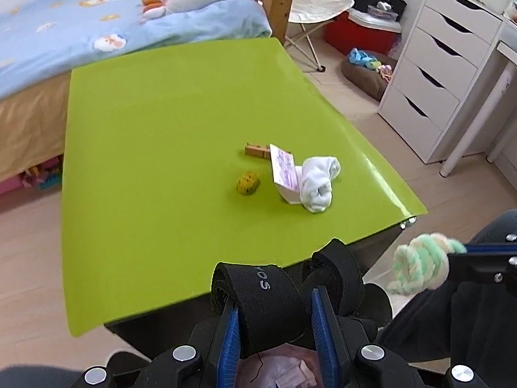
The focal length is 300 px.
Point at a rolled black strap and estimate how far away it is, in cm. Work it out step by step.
Location: (271, 298)
Endpoints: (241, 264), (278, 345)
Apparent size = √((278 − 241)² + (345 − 264)²) = 89 px
True size ≈ 3.5 cm
Depth = focal length × true size / apparent size = 300 × 3.5 / 89 = 11.8 cm
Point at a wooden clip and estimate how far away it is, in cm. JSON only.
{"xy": [258, 150], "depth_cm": 38.4}
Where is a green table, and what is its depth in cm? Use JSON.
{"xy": [159, 147], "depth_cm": 37.6}
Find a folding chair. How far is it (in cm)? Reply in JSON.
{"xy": [309, 2], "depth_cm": 122.5}
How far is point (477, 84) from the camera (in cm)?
77.2
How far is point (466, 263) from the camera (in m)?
0.150
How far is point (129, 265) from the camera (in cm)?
27.5
